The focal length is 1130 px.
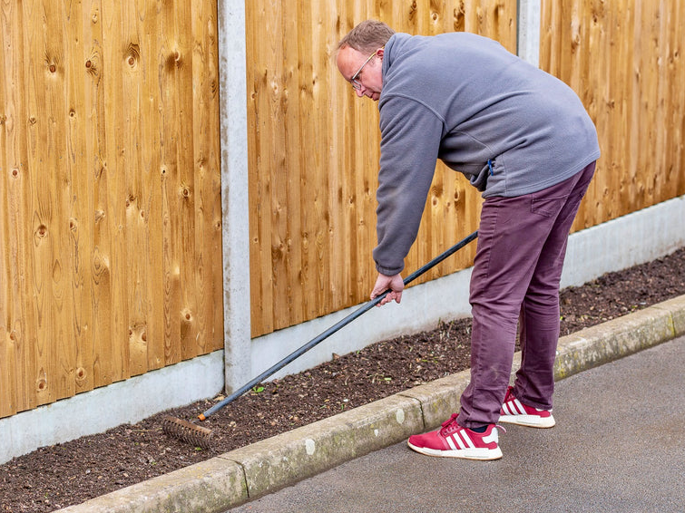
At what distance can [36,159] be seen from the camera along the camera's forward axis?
3.83 meters

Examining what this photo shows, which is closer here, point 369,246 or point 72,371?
point 72,371

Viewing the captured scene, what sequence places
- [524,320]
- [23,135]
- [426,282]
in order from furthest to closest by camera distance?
[426,282]
[524,320]
[23,135]

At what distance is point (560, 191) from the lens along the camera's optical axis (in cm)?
406

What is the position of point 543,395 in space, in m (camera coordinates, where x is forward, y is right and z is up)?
(4.55, 0.82, -0.57)

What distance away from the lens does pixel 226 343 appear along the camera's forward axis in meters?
4.63

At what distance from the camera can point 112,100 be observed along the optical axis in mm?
4027

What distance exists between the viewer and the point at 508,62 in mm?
4070

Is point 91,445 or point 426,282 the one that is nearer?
point 91,445

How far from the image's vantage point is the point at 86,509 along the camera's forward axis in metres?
3.58

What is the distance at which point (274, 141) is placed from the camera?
4.65 metres

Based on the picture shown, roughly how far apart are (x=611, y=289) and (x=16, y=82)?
3.75 m

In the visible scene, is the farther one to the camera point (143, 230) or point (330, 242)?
point (330, 242)

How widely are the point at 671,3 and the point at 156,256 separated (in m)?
3.98

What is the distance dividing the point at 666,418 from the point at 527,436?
0.63 meters

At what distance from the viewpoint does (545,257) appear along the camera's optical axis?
4.37m

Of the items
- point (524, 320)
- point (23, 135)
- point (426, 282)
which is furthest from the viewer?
point (426, 282)

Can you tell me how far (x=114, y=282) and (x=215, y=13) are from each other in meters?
1.10

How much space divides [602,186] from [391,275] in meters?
2.66

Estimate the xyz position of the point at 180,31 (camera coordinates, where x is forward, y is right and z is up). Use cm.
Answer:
(422, -61, 84)

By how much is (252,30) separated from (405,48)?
0.77m

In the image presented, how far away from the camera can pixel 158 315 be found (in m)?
4.36

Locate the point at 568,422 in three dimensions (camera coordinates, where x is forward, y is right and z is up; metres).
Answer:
(4.65, 0.94, -0.69)
